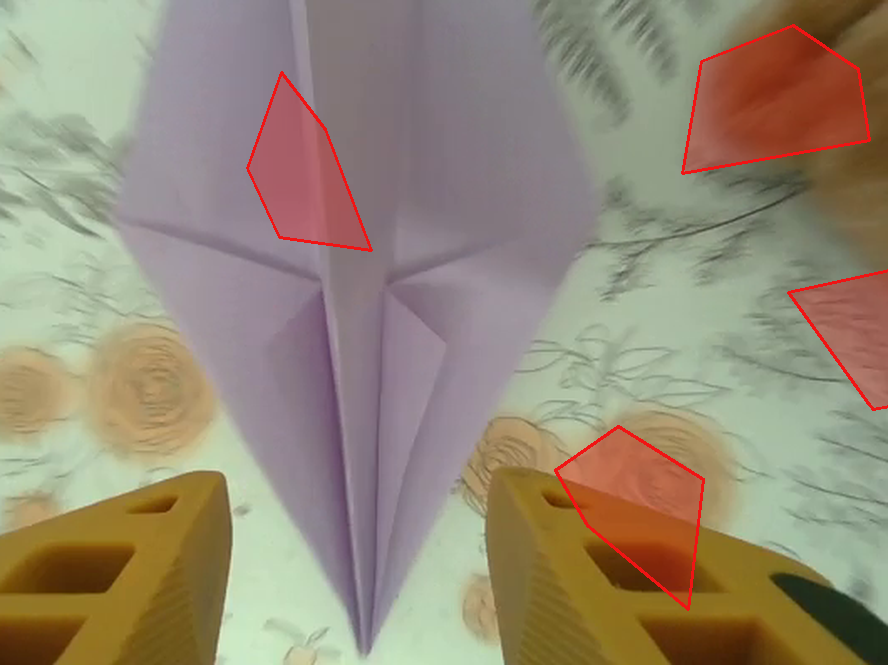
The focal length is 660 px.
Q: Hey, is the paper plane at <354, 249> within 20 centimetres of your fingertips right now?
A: Yes.
